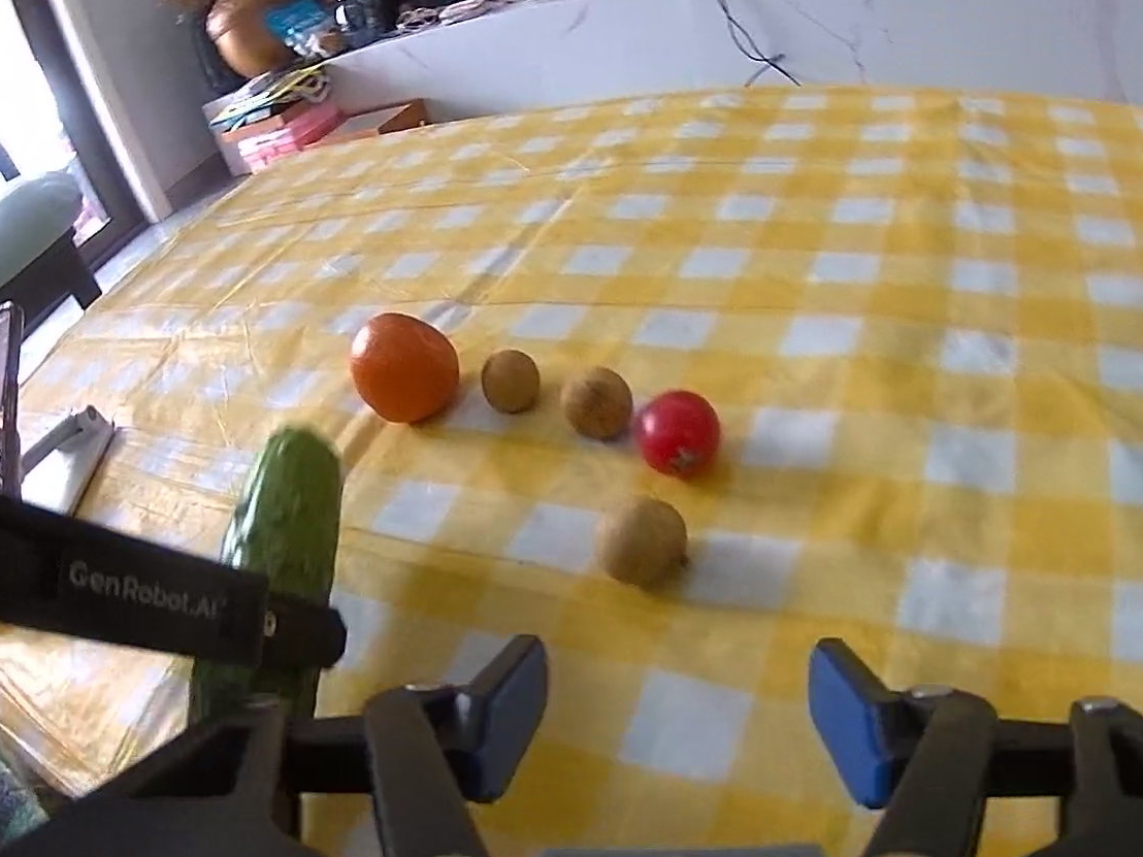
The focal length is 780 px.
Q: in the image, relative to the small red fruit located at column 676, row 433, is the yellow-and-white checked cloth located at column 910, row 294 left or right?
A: Right.
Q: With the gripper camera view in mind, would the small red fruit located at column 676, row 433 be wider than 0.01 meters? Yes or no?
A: Yes.
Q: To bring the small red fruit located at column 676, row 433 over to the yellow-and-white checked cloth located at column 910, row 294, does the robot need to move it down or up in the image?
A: Up.
